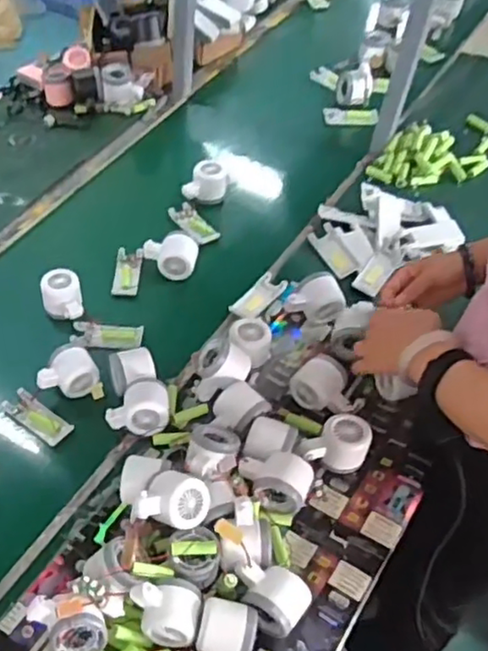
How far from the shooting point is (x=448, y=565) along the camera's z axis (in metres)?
0.85

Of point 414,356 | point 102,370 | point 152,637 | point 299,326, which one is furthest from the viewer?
point 299,326

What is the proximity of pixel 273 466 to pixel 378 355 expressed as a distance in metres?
0.19

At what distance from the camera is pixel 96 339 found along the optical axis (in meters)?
0.91

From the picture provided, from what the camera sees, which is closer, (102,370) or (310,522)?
(310,522)

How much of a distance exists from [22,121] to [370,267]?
74.1 cm

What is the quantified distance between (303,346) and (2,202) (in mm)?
602

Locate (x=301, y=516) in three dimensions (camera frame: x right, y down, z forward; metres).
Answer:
(0.069, 0.233, 0.742)

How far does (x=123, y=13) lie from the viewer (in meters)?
1.35

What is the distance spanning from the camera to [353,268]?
3.447 ft

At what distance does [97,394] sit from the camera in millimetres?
842

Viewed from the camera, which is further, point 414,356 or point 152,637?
point 414,356

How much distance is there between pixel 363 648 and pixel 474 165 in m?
0.90

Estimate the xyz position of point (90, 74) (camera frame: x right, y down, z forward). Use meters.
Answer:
(-0.308, -0.470, 1.312)

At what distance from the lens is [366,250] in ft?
3.51

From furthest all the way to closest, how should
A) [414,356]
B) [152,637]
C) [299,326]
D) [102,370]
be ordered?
[299,326] > [102,370] > [414,356] > [152,637]

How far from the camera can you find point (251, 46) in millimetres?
1622

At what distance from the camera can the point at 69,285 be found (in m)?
0.93

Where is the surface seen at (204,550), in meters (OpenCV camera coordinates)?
(-0.041, 0.240, 0.633)

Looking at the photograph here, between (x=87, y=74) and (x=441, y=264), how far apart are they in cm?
81.4

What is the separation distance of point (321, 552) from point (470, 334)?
29.9 cm

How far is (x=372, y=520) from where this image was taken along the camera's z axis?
0.74 metres

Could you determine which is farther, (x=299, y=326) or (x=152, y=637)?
(x=299, y=326)
